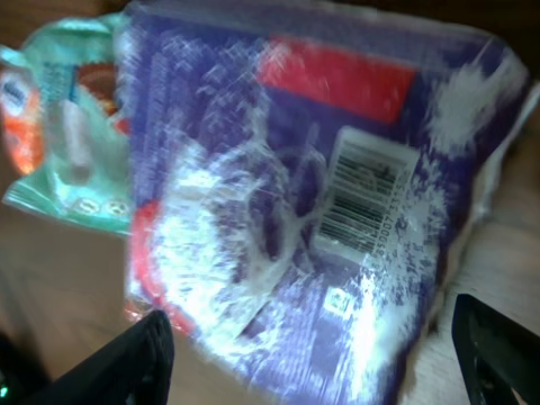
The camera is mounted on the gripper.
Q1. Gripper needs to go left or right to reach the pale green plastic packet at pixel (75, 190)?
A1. Left.

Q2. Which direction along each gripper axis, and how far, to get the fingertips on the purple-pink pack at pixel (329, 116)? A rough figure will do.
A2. 1 centimeter right / 5 centimeters up / 2 centimeters forward.

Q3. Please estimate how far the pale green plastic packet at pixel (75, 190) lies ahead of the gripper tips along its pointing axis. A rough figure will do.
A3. Approximately 11 centimeters.

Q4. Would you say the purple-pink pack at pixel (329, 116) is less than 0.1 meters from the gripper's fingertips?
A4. Yep.

